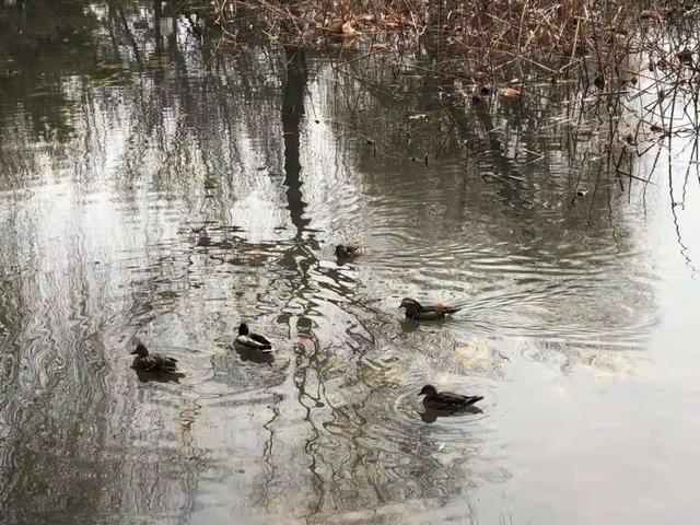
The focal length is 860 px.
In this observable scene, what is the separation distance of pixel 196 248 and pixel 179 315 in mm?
1216

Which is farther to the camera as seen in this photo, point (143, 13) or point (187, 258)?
point (143, 13)

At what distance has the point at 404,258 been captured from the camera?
6348mm

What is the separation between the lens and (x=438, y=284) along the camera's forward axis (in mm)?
5859

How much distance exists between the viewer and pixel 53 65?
1509cm

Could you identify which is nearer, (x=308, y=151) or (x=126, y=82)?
(x=308, y=151)

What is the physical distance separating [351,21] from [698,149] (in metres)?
7.76

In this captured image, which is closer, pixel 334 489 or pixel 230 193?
pixel 334 489

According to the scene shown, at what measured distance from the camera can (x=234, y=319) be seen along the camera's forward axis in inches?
216

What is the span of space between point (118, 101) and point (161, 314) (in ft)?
23.2

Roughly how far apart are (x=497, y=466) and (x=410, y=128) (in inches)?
256

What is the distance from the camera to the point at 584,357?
483 centimetres

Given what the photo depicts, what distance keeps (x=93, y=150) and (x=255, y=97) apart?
2.84 metres

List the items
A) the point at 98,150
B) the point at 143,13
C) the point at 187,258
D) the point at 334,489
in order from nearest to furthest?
the point at 334,489 < the point at 187,258 < the point at 98,150 < the point at 143,13

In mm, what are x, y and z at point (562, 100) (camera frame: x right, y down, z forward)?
(2703, -2064, 10883)

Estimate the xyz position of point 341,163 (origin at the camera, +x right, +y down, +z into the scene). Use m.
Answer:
(-0.08, -1.01, 8.75)

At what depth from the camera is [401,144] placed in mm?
9258

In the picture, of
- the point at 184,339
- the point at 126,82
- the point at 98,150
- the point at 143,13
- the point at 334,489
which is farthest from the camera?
the point at 143,13

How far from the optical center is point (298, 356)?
16.4 ft

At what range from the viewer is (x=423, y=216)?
23.5 feet

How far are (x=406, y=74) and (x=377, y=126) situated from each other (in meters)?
3.01

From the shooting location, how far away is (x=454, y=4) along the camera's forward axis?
1322 cm

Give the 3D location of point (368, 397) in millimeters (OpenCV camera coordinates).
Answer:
(96, 716, 4539)
